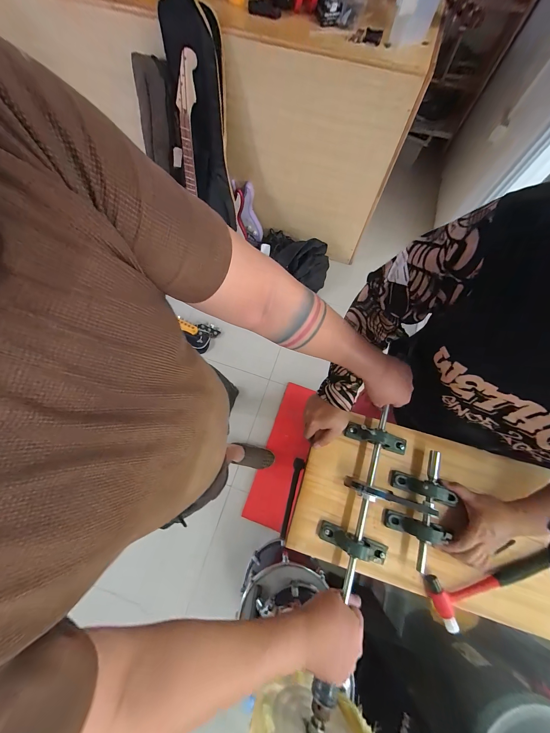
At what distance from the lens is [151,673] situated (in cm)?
27.3

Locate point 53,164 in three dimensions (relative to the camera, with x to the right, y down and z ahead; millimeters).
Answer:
(-130, -118, 153)

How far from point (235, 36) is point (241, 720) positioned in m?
2.727

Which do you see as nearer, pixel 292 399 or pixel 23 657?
pixel 23 657

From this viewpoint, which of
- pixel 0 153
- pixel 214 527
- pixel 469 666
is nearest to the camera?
pixel 0 153

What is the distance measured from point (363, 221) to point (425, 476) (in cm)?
132.0

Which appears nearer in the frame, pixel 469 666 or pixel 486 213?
pixel 486 213

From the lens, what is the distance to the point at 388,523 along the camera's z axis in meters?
0.501

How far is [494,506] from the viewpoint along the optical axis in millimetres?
472

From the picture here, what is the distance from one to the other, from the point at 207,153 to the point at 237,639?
1.531 metres

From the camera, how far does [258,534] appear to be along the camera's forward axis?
1266 millimetres

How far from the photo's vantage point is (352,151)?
3.749 feet

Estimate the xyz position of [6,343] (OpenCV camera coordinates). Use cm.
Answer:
(-15.4, -1.3, 15.0)

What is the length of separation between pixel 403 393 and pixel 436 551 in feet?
0.995

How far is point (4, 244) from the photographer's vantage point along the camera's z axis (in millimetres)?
140

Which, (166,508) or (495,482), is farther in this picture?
(495,482)

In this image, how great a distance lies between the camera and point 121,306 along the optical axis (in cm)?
20.1

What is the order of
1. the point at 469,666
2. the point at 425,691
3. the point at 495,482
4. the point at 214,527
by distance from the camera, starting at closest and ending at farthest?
1. the point at 495,482
2. the point at 425,691
3. the point at 469,666
4. the point at 214,527

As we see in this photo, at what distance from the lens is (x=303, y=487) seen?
532 millimetres

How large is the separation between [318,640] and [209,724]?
4.785 feet

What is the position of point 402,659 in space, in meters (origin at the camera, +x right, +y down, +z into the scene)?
(0.388, 0.892, 0.796)

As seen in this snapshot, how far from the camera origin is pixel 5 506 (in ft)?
0.524

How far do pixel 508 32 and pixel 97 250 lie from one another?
2.821 m
